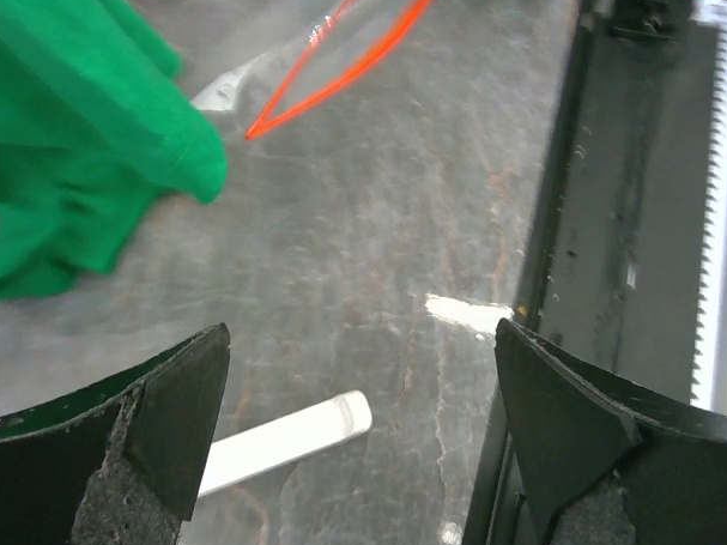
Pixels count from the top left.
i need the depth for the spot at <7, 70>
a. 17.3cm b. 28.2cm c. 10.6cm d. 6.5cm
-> a.
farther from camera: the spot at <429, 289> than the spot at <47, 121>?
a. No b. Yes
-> b.
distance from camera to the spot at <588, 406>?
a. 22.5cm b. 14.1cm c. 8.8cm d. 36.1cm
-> c.
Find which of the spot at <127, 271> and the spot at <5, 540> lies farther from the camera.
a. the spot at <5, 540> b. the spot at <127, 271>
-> b.
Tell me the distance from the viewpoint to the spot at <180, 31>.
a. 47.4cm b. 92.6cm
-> a.
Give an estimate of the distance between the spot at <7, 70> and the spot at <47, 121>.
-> 2.3cm
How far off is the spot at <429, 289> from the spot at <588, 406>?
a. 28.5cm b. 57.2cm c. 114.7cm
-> a.
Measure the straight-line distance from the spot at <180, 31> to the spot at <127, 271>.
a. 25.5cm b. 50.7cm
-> a.
